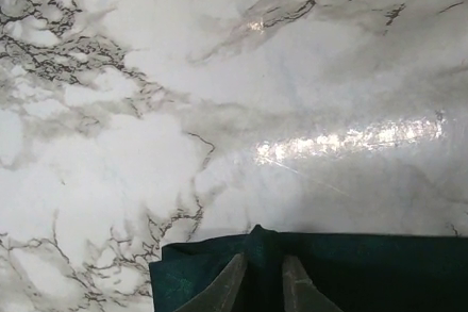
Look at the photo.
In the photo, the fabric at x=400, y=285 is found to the right of the gripper.
